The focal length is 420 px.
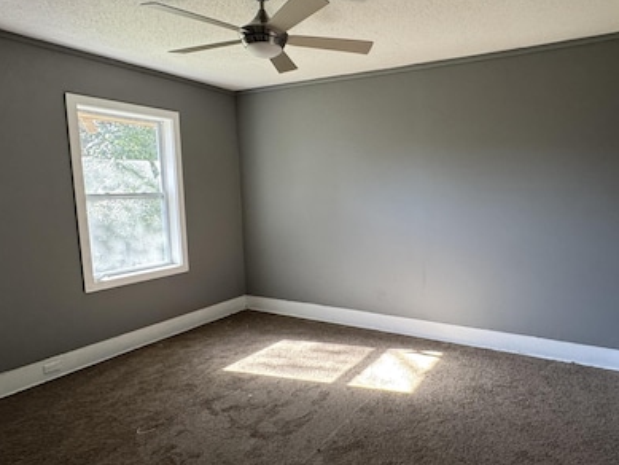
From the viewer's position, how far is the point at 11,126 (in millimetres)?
3242

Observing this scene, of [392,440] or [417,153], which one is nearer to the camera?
[392,440]

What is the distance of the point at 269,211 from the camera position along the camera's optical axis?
15.5 ft

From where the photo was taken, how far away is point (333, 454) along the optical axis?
226cm

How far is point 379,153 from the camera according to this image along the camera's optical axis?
3.87 metres

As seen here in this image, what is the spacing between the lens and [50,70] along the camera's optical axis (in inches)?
134

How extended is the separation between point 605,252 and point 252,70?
3.24 metres

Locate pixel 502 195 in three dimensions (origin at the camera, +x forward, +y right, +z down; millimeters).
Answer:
(3232, 1580, -303)

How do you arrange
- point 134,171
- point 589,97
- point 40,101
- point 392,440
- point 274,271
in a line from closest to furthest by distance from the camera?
point 392,440 → point 589,97 → point 40,101 → point 134,171 → point 274,271

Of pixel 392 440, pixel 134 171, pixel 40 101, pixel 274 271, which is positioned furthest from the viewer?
pixel 274 271

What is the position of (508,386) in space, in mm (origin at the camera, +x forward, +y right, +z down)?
(2777, 1411, 1086)

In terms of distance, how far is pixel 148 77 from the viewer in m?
3.99

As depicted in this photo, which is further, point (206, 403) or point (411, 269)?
point (411, 269)

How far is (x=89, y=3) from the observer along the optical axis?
2.63 metres

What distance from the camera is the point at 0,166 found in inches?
126

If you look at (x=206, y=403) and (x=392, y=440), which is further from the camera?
(x=206, y=403)

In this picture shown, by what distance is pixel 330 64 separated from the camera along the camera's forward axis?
361 centimetres

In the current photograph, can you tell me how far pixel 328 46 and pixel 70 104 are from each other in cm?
221

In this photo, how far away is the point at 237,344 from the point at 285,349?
46cm

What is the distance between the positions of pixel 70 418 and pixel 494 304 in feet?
10.1

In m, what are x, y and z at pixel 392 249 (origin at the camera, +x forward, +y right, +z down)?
(3.92, 0.81, 0.16)

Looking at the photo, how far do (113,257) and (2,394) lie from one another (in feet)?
3.93

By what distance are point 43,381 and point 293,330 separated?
6.34 ft
